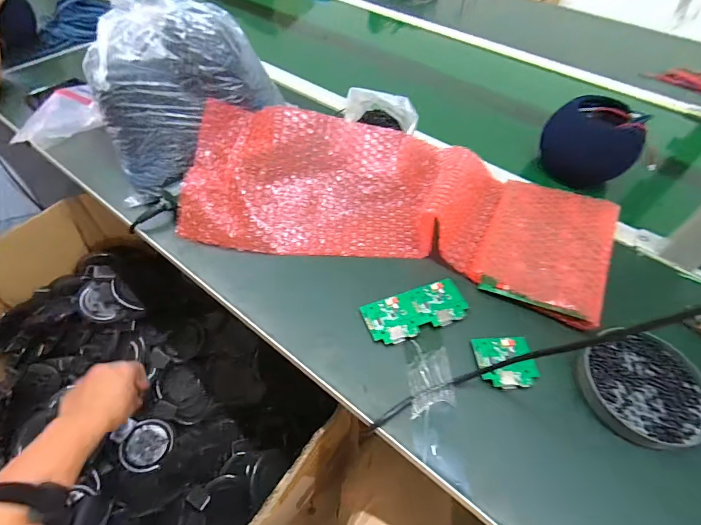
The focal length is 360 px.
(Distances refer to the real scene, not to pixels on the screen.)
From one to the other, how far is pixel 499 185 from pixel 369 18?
3.186ft

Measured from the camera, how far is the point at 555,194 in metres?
0.51

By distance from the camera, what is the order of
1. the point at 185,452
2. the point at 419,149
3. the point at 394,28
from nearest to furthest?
the point at 419,149
the point at 185,452
the point at 394,28

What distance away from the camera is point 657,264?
472mm

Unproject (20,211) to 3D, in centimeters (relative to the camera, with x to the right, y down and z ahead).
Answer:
(-71.2, -11.0, 77.8)

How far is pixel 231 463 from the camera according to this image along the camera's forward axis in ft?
2.11

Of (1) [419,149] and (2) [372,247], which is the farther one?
(1) [419,149]

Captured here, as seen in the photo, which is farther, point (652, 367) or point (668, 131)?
point (668, 131)

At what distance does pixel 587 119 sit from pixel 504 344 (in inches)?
16.15

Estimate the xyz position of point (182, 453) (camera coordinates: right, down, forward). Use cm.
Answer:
(-29.7, 33.9, 63.9)

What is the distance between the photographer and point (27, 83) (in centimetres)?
70.6

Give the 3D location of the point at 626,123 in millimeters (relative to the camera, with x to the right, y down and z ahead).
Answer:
(402, -202, 525)

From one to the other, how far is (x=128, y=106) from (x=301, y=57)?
3.369 feet

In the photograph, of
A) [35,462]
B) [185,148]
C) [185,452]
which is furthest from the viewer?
[185,452]

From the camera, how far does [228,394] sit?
0.69m

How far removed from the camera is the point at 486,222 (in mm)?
500

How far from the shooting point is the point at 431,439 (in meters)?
0.34

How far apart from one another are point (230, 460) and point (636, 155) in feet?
2.69

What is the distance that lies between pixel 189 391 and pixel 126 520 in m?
0.20

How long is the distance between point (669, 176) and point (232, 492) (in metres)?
1.15

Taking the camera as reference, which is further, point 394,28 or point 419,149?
point 394,28

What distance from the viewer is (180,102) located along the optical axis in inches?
18.90

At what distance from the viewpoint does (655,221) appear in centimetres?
89.6
